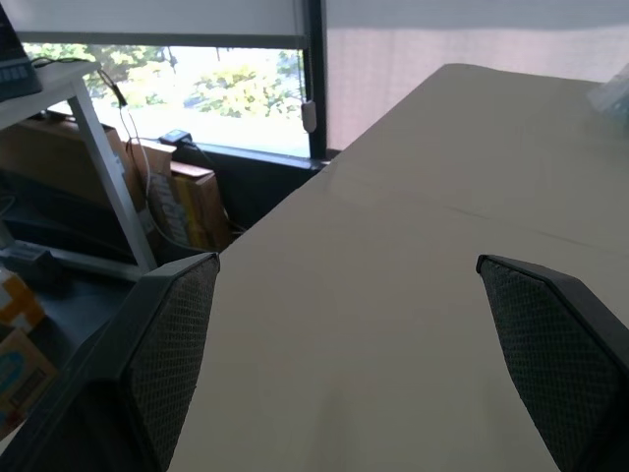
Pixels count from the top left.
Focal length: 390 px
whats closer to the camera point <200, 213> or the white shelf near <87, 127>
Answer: The white shelf near <87, 127>.
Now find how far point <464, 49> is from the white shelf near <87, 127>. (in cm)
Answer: 91.1 cm.
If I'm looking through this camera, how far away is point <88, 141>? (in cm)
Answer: 99.5 cm.
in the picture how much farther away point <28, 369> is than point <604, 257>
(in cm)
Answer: 70.7 cm.
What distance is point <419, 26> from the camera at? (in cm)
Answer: 84.2 cm.
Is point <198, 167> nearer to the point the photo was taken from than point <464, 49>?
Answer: No.
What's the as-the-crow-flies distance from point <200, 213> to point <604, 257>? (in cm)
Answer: 102.6 cm.
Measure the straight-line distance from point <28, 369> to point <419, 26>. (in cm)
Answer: 125.9 cm.
